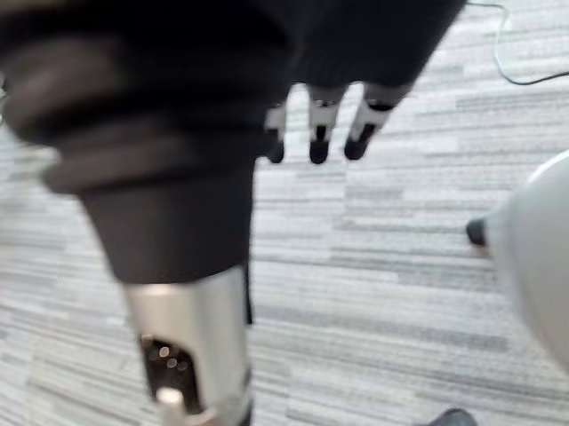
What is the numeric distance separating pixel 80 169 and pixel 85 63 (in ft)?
0.057

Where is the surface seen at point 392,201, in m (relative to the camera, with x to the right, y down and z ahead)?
(0.259, -0.048, 0.605)

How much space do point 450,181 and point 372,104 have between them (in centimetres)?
54.8

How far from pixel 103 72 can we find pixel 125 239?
2.6cm

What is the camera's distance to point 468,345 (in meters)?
0.488

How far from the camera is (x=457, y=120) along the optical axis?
0.605 meters

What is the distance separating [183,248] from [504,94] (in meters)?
0.799

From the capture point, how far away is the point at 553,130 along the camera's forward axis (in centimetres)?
53.2

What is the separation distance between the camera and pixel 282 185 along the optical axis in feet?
2.278

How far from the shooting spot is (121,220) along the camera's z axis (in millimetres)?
46

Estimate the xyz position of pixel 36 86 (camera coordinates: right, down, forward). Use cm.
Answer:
(-3.6, -2.0, 3.9)

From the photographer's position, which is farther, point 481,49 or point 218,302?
point 481,49

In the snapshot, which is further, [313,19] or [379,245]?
[379,245]

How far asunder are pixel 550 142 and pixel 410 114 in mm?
276

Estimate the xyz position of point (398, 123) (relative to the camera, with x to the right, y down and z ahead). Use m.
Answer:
(0.293, -0.241, 0.650)

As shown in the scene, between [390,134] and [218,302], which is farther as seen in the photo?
[390,134]

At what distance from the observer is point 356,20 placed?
71 millimetres

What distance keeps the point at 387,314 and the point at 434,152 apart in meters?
0.375

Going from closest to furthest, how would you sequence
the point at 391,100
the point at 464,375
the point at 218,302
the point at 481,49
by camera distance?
1. the point at 218,302
2. the point at 391,100
3. the point at 464,375
4. the point at 481,49

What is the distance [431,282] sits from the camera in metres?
0.534

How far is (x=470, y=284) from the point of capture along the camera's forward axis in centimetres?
51.7

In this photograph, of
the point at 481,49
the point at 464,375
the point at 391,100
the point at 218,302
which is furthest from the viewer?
the point at 481,49

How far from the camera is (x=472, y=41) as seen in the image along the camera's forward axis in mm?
642
